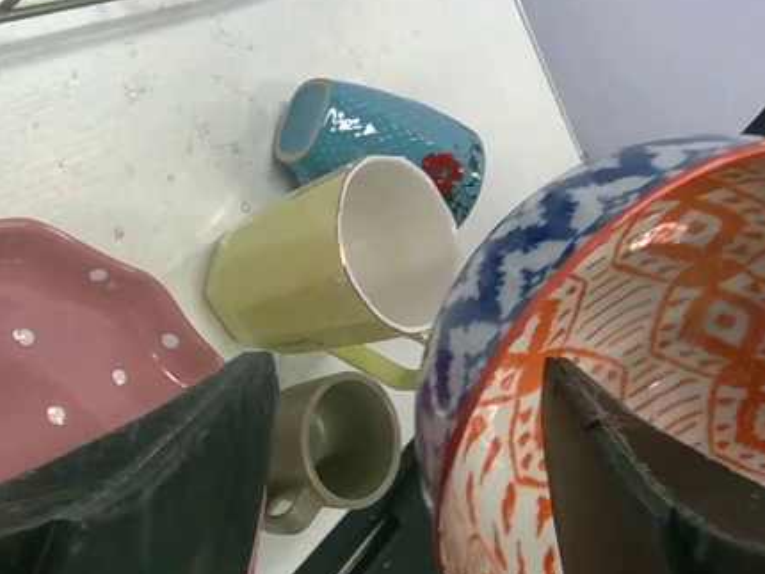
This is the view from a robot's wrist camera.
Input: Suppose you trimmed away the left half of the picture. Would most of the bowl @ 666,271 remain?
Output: Yes
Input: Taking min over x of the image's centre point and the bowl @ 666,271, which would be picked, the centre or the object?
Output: The centre
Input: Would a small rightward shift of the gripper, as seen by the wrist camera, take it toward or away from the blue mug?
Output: Away from
